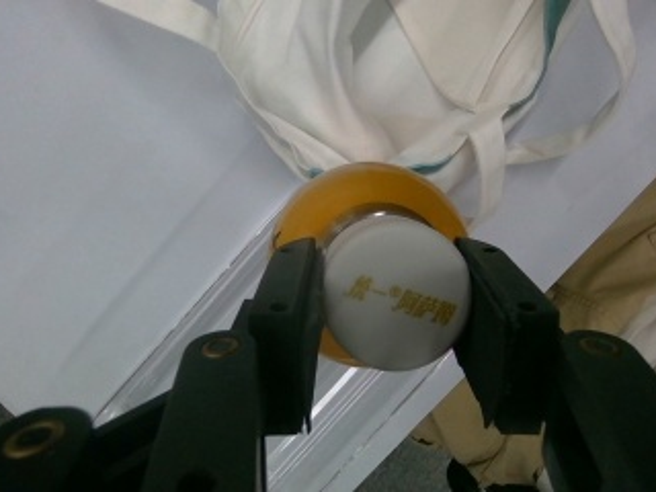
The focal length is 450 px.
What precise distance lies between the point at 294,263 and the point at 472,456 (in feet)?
1.574

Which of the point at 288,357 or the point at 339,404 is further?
the point at 339,404

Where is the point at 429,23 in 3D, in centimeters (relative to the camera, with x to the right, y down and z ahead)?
(8.2, -18.0, 35.7)

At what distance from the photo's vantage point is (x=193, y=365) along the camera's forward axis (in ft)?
0.218

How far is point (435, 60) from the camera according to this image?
0.360 meters

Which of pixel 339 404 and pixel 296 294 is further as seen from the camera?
pixel 339 404

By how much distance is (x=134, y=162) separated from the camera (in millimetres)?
367

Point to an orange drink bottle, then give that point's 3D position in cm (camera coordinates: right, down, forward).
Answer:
[390,298], at (1.2, 1.0, 8.8)

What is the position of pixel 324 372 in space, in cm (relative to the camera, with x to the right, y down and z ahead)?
(-0.2, 10.9, 38.4)

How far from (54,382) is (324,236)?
1.228 ft

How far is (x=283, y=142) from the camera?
1.002ft

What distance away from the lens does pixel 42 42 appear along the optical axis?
13.98 inches

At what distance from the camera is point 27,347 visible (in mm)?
380

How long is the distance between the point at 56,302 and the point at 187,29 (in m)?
0.248

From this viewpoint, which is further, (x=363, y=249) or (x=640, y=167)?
(x=640, y=167)

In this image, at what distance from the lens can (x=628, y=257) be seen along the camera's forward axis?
456 mm

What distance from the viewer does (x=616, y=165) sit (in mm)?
375
